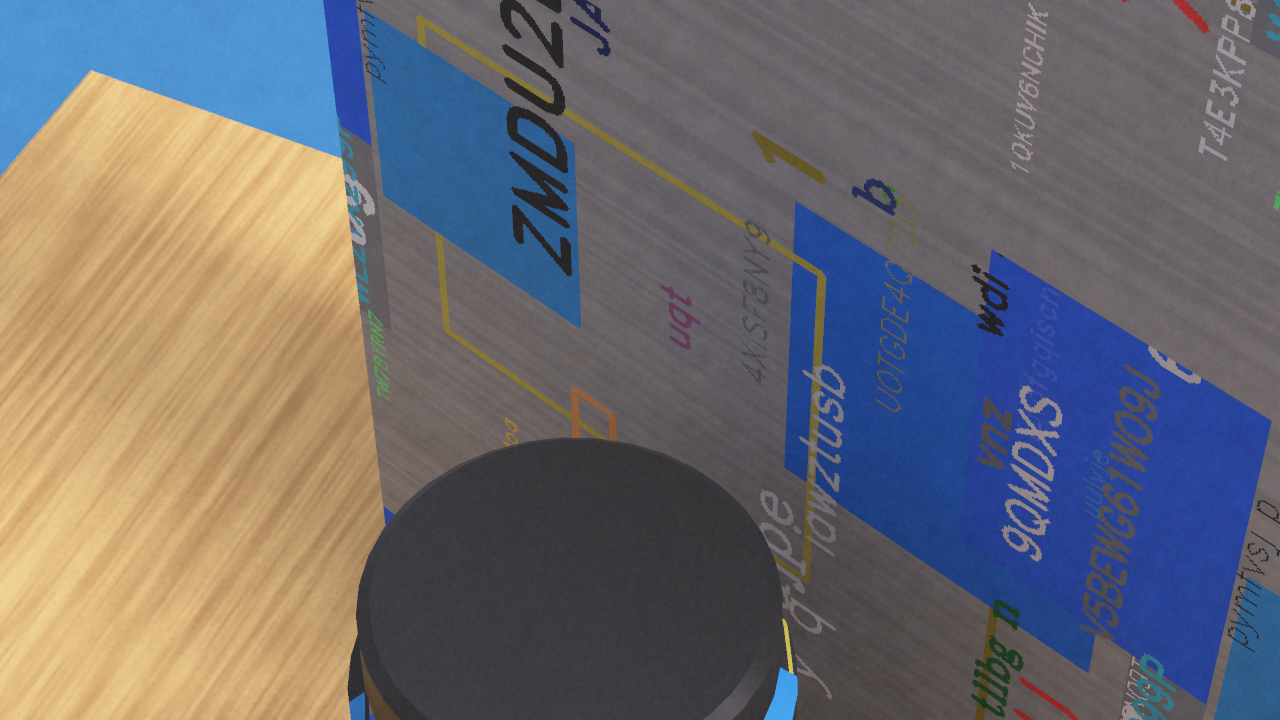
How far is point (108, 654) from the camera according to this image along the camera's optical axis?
2.002ft

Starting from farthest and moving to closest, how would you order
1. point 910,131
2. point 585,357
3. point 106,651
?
point 106,651, point 585,357, point 910,131

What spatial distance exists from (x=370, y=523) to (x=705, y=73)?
0.719ft

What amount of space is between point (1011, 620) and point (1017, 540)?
0.063ft

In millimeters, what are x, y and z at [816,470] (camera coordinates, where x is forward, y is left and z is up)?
(478, -27, -17)

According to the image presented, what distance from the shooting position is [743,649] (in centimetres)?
43.1

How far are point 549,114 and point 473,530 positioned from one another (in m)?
0.068

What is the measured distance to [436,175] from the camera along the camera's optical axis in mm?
506

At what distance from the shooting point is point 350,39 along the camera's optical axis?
1.639 feet

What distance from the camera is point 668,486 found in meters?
0.450

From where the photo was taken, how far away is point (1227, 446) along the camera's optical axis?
402 mm

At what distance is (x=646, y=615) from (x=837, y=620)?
0.074 metres

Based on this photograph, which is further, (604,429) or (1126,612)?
(604,429)

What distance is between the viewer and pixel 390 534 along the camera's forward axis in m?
0.444

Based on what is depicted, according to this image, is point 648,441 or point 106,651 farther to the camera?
point 106,651

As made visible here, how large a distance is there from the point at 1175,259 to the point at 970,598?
97mm

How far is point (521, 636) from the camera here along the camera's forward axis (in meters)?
0.433

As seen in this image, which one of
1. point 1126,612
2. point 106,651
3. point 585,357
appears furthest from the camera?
point 106,651

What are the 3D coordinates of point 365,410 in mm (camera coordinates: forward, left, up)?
(650, 58, -11)

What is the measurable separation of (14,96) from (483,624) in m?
1.587

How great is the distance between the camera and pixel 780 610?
43.7cm

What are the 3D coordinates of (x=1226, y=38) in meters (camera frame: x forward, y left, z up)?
(0.357, -0.068, 0.037)
